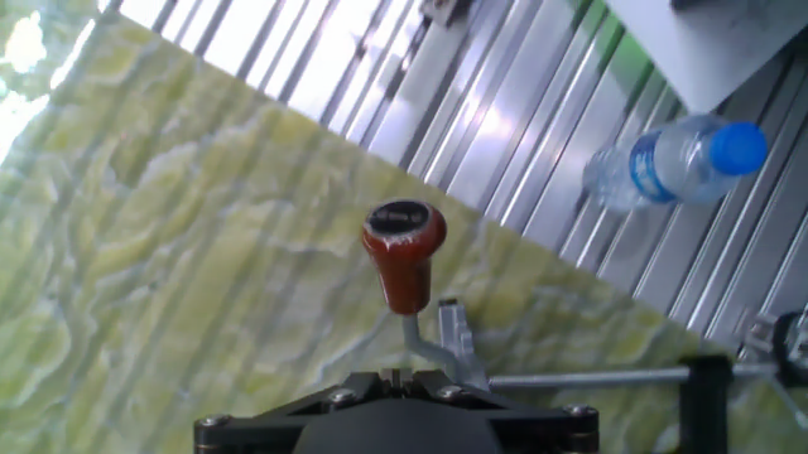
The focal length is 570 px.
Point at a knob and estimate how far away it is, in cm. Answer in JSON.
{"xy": [405, 225], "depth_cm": 30.1}
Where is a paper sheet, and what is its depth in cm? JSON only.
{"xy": [711, 43], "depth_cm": 48.1}
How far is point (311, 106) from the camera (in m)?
0.501
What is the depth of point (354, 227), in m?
0.503
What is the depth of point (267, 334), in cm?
49.4
